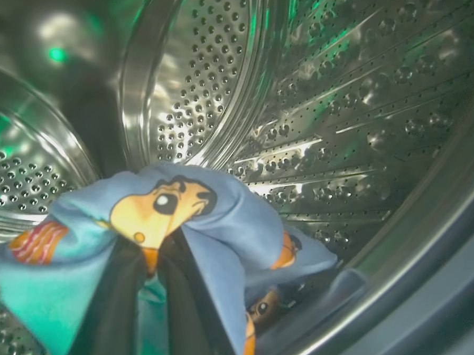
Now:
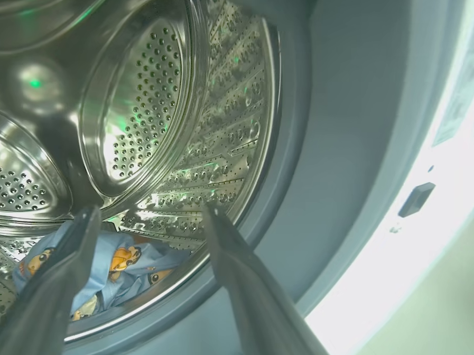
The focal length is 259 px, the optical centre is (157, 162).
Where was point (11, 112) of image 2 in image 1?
[30, 83]
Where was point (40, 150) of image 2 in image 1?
[68, 134]
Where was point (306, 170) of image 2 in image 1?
out of view
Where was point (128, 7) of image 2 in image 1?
out of view
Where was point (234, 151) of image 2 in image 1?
[340, 126]
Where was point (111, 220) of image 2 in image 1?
hidden
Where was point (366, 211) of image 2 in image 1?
out of view
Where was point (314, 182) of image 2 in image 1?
out of view
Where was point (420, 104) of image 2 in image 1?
out of view
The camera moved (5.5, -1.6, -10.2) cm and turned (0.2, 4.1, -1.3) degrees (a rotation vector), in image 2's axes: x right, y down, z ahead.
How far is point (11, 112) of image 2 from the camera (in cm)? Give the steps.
In image 1: (30, 83)
Lens distortion: small
Corrected for the turn = (30, 83) rotated by (-0.2, -4.1, 1.3) degrees = (8, 78)
Parallax in y = 78 - 112 = -34 px
Pixels from centre = 78 - 162 = -84 px
Depth = (focal length * move down - pixels from centre * move ahead) / parallax = (259 * (-1.6) - (-84) * (-10.2)) / (-34) = (-414.4 - 856.8) / (-34) = -1271.2 / (-34) = 37.4 cm
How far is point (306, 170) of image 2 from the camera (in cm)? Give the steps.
In image 1: out of view, so can't triangulate
Depth ≈ 14.8 cm
